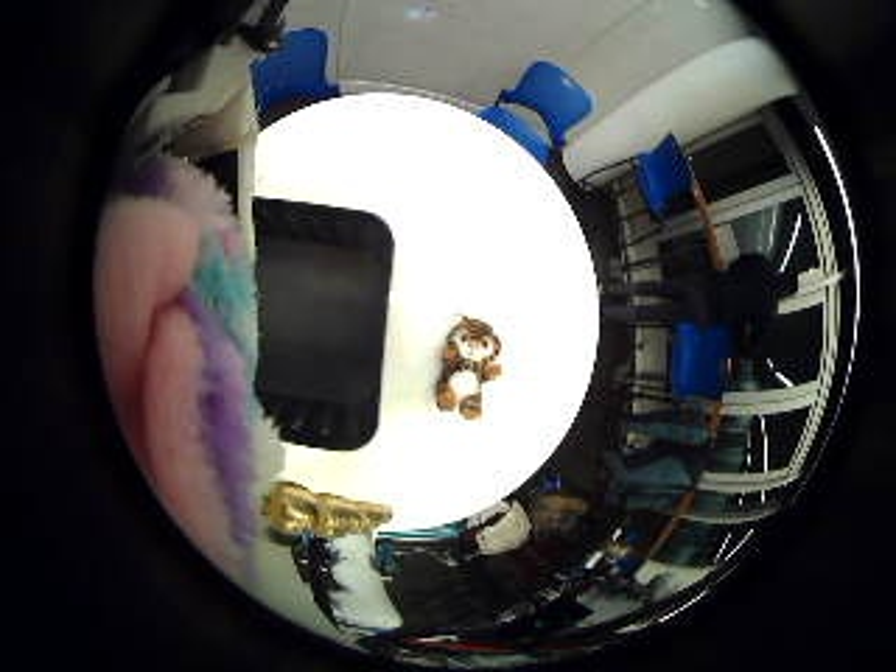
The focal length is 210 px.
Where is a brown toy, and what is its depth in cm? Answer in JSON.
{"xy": [471, 351], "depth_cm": 31.9}
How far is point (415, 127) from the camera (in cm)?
42.4
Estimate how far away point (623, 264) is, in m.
2.036
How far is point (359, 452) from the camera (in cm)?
27.5
